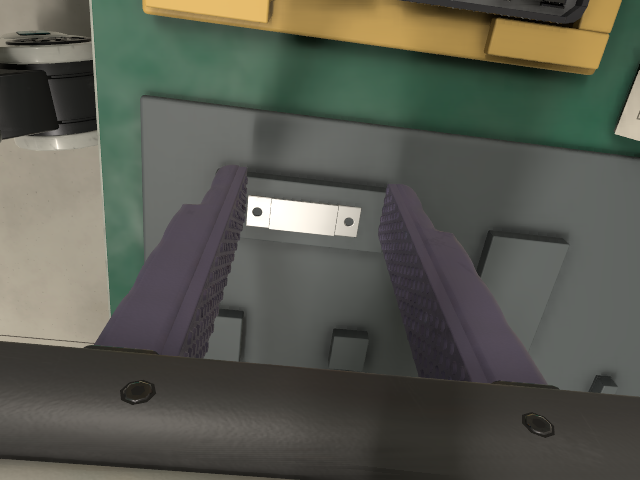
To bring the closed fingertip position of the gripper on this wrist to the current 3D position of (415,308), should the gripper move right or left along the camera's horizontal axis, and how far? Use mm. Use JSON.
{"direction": "right", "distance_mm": 29}

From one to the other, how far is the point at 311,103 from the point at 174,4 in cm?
7.0

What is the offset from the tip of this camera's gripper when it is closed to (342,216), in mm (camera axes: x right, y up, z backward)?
(13, -5, -31)

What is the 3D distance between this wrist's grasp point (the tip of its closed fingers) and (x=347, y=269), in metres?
0.065

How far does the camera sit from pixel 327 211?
236 mm

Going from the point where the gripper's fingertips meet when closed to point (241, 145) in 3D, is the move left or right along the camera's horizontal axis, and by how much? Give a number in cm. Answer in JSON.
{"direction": "left", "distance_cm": 3.4}

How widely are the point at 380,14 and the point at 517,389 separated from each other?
168 mm

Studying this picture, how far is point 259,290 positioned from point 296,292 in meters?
0.020

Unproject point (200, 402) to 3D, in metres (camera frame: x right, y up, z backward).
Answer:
(-0.017, -0.023, -0.070)

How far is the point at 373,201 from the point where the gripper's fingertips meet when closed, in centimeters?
4.0

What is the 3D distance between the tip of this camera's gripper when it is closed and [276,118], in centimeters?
4.7

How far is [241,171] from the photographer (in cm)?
19.4

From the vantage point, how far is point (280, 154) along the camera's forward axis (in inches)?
9.22

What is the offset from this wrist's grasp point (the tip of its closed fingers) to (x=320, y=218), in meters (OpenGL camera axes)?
(0.002, -0.006, -0.030)

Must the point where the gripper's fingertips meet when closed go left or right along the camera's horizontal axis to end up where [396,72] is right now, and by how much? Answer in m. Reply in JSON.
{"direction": "right", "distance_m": 0.036}

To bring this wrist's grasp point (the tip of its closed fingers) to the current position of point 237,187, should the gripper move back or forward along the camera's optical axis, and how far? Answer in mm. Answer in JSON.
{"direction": "back", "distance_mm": 30}

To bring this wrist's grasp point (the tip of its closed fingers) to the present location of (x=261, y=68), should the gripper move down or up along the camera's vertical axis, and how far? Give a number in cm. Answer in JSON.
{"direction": "up", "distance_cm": 6.0}

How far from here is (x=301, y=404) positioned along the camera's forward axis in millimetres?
72

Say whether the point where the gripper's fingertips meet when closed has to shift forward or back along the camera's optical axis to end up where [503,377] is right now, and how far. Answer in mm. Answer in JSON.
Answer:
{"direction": "back", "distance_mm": 108}

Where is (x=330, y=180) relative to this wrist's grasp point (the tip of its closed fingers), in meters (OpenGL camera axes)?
(0.007, 0.013, -0.033)
